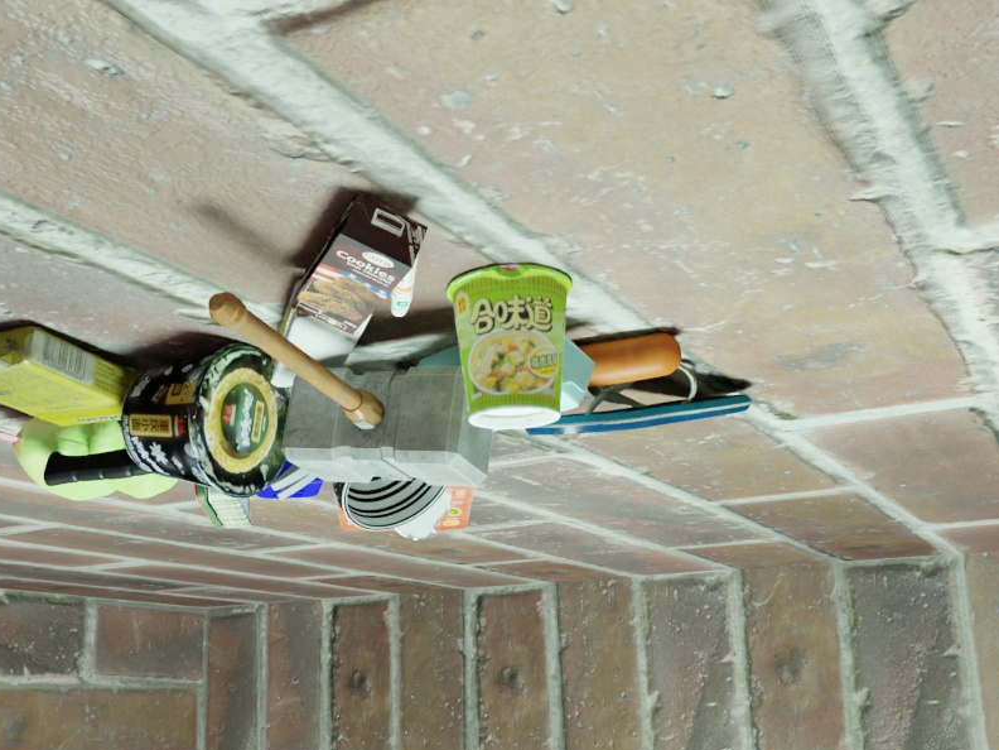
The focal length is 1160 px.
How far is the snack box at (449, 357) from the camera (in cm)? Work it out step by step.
Edge pixels: (420, 359), (578, 406)
Actual size across the view ≈ 14.7 cm
Size in the image = √((578 - 420)² + (406 - 359)²) = 165 px
Distance = focal length × actual size / size in the image = 1160 × 14.7 / 165 = 103.3 cm
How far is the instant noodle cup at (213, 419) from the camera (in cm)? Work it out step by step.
Edge pixels: (120, 419), (284, 419)
Actual size across the view ≈ 15.2 cm
Size in the image = 284 - 120 = 164 px
Distance = focal length × actual size / size in the image = 1160 × 15.2 / 164 = 107.5 cm
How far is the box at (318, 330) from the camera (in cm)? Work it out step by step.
Edge pixels: (343, 274), (286, 388)
Actual size across the view ≈ 10.7 cm
Size in the image = √((343 - 286)² + (388 - 274)²) = 127 px
Distance = focal length × actual size / size in the image = 1160 × 10.7 / 127 = 97.7 cm
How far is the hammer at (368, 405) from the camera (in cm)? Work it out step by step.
Edge pixels: (210, 301), (485, 478)
Actual size across the view ≈ 25.1 cm
Size in the image = √((485 - 210)² + (478 - 301)²) = 327 px
Distance = focal length × actual size / size in the image = 1160 × 25.1 / 327 = 89.0 cm
